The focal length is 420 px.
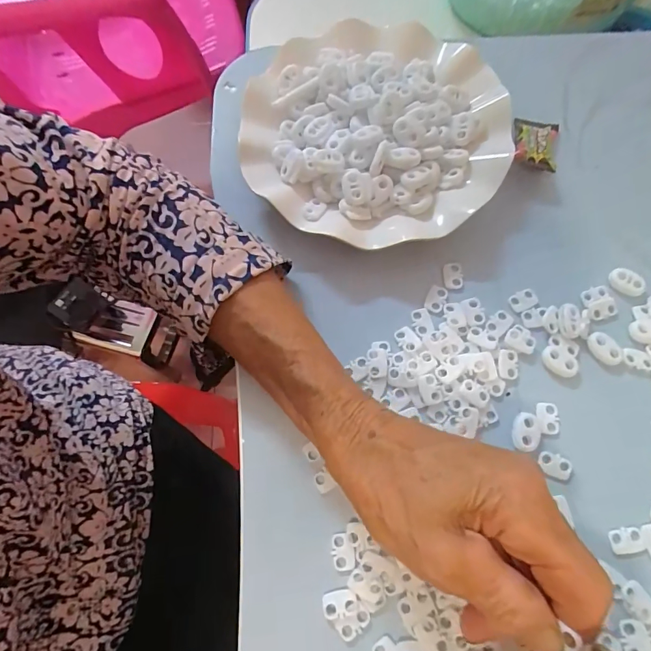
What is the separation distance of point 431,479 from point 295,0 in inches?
23.91

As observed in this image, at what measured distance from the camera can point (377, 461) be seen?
17.5 centimetres

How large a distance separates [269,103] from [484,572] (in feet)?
0.996

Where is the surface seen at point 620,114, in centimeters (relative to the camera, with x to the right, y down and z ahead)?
(22.4, -16.0, 31.8)

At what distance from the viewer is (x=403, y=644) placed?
0.213m

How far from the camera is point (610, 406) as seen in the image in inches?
9.84

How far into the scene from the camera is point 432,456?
0.172 m

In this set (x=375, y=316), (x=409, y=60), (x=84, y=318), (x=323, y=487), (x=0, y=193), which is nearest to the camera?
(x=0, y=193)

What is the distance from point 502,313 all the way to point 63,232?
0.862 ft

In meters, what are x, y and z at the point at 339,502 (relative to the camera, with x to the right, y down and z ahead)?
(0.008, 0.100, 0.237)

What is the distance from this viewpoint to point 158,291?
0.799 feet

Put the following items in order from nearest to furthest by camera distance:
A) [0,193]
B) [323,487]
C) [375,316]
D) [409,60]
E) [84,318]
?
[0,193] < [323,487] < [375,316] < [409,60] < [84,318]

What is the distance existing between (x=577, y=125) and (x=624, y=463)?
241 millimetres

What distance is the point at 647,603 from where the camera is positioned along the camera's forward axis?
0.704 ft

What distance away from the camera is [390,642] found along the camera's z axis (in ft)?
0.700

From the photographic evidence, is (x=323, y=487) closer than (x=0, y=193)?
No

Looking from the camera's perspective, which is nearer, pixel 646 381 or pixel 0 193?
pixel 0 193

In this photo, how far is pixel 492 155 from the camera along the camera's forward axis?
289 millimetres

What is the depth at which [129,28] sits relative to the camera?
610mm

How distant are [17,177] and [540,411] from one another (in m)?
0.306

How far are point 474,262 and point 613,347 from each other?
3.85 inches

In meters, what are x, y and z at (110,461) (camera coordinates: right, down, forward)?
(-0.173, 0.109, 0.336)

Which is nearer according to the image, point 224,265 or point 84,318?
point 224,265
